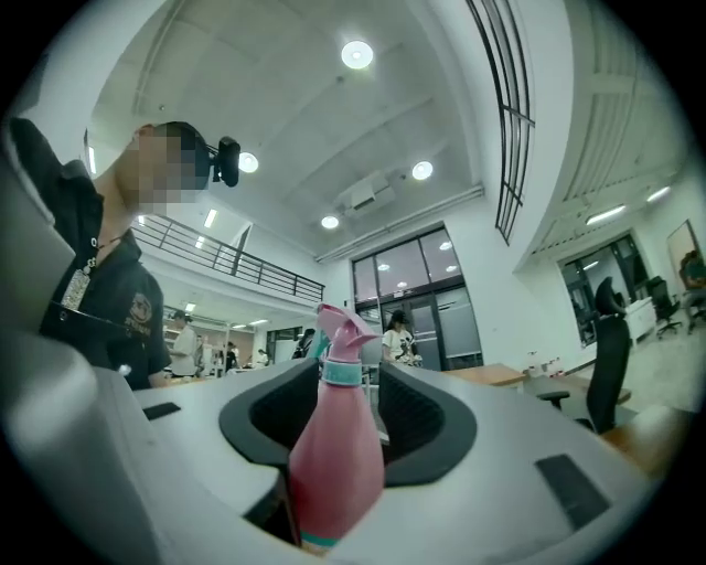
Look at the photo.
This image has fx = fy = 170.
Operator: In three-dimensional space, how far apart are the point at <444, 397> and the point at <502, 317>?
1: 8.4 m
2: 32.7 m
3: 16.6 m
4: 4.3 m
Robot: 4: 4.3 m
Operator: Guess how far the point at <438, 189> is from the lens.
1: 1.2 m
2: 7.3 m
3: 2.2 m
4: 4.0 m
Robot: 4: 4.0 m
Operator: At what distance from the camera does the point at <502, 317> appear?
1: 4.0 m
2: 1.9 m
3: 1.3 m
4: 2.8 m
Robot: 4: 2.8 m
